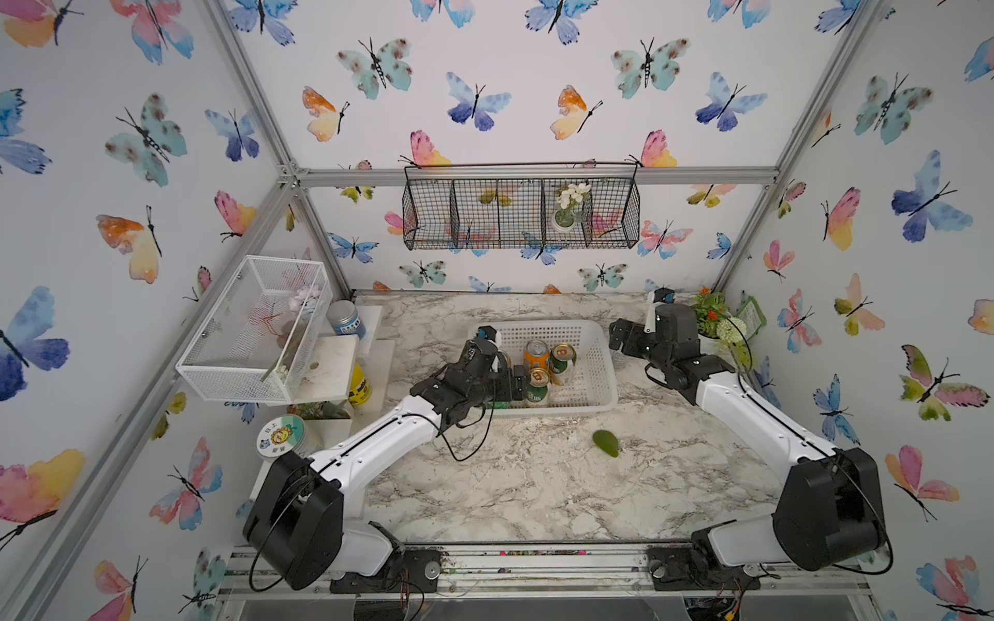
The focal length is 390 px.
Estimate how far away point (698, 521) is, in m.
0.81
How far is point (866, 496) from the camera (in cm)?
43.1
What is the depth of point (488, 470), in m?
0.88
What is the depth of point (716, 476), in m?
0.87
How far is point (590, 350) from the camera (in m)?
1.03
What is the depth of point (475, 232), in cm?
113.1
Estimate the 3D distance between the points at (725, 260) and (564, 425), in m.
0.71
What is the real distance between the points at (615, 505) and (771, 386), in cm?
55.0
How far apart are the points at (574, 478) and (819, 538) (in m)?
0.50
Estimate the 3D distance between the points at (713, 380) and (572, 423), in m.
0.43
